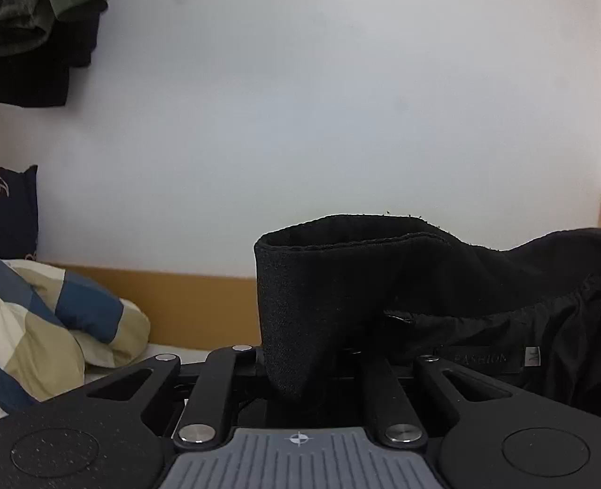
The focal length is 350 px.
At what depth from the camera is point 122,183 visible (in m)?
0.882

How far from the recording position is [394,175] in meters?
0.882

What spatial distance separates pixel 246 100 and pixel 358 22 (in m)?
0.358

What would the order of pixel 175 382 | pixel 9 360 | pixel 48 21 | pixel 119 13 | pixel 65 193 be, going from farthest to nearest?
pixel 65 193 > pixel 119 13 > pixel 48 21 > pixel 9 360 > pixel 175 382

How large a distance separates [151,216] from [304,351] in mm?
921

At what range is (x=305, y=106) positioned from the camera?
2.728ft

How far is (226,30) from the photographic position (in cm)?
77.4

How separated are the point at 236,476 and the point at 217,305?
3.056ft

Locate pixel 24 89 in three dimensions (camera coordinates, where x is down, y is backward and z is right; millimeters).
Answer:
(-424, -664, -753)

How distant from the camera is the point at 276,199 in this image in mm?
894

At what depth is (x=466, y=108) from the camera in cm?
83.3

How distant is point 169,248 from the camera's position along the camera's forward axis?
924mm

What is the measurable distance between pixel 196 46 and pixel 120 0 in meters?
0.316

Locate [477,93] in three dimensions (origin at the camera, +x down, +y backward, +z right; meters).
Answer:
(-0.419, -0.821, 0.489)

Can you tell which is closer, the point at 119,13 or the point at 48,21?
the point at 48,21

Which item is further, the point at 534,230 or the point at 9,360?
the point at 534,230

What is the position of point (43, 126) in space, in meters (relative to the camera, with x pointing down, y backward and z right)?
(-0.368, -0.835, -0.801)

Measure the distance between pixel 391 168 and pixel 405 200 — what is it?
0.305 feet

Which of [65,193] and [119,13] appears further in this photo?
[65,193]

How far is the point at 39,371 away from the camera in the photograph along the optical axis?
45.3 centimetres

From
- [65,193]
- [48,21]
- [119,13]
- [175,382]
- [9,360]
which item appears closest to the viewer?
[175,382]

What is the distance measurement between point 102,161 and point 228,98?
1.331ft

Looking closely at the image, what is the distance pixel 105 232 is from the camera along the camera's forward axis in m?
0.914
